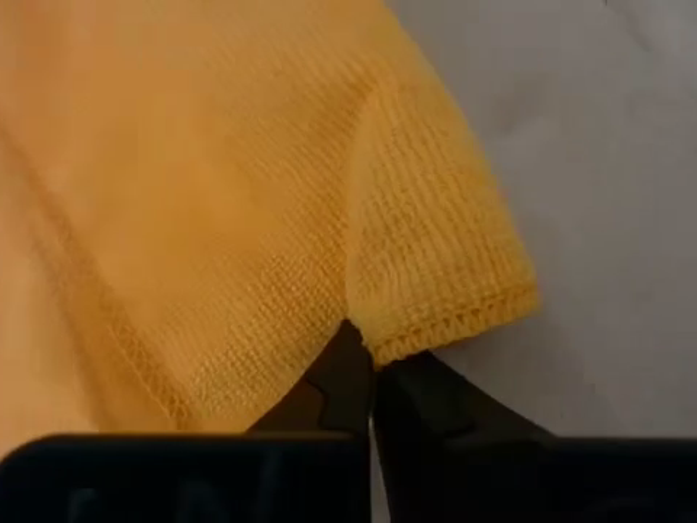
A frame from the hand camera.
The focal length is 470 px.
Between the surface at (311, 358) and the surface at (172, 440), the lens is nearest to the surface at (172, 440).
The depth of the surface at (106, 231) is 13.2 cm.
The scene depth at the surface at (689, 209) is 10.6 cm.
